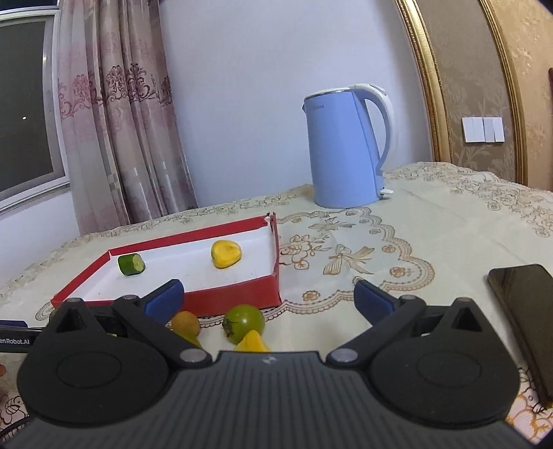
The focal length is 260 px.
The yellow fruit wedge @ (225, 253) has a width of 4.1 cm.
Looking at the green fruit @ (242, 318) and the yellow fruit wedge @ (225, 253), the camera sits closer to the green fruit.
The segment joining the yellow fruit wedge @ (225, 253) and the green fruit @ (242, 318) has a length of 15.5 cm.
Between the shallow red cardboard tray @ (260, 292) and the lime wedge @ (131, 264), the one closer to the camera is the shallow red cardboard tray.
